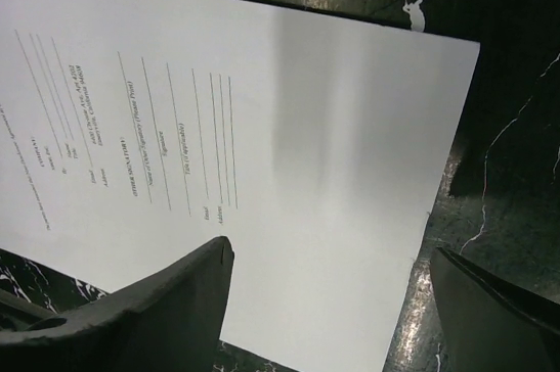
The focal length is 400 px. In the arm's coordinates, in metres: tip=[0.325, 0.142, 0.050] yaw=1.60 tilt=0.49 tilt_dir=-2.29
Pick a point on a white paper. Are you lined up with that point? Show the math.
White paper: pixel (310, 158)
Going straight down, the gripper lands at: (360, 202)
Error right in the picture ≈ -0.022 m
Error up in the picture ≈ 0.019 m
Picture right, in the arm's axes = (cos(yaw), sin(yaw)) = (cos(1.60), sin(1.60)) = (-0.029, 1.000)
Picture up, in the arm's axes = (-sin(yaw), cos(yaw)) = (-1.000, -0.029)
Move = error right * picture right + error up * picture up = -0.022 * (-0.029, 1.000) + 0.019 * (-1.000, -0.029) = (-0.018, -0.023) m
Goal = tip + move = (0.325, 0.142) + (-0.018, -0.023) = (0.307, 0.119) m
Distance to move = sqrt((-0.018)^2 + (-0.023)^2) = 0.029 m
Lined up (within 0.02 m)? 0.029 >= 0.02, so no
